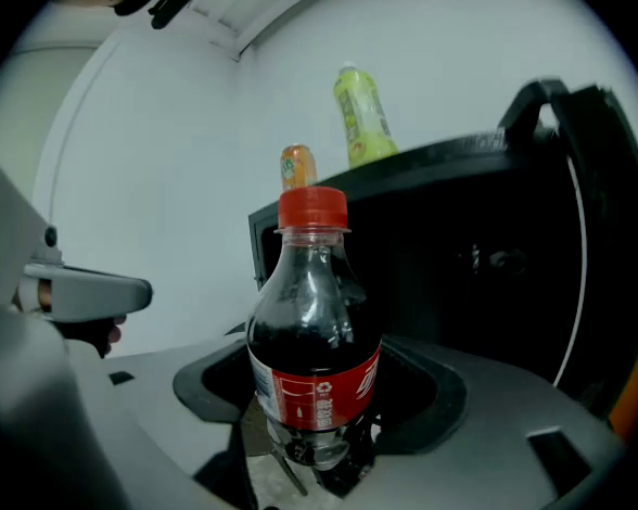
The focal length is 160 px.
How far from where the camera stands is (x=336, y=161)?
570mm

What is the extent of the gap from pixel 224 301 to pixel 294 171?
777mm

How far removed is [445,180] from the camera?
0.10m

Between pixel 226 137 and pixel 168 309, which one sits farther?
pixel 226 137

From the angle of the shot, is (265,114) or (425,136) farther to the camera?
(265,114)

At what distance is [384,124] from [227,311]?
3.110 ft

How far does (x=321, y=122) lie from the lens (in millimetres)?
577

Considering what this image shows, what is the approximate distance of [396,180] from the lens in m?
0.12

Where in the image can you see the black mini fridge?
[475, 245]

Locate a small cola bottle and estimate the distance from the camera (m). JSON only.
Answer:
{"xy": [314, 339], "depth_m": 0.060}

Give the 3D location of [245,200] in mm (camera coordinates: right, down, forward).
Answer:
(-424, -318, 873)

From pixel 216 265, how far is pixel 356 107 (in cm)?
85.1

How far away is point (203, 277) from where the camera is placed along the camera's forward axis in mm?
698

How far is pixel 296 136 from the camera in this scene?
653 millimetres

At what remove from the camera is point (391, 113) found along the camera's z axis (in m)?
0.43

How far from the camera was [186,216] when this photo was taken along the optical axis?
0.65m

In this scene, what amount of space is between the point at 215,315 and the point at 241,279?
232 mm

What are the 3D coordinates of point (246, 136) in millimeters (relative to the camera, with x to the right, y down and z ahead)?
(-456, -757, 852)

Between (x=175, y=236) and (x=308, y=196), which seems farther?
(x=175, y=236)
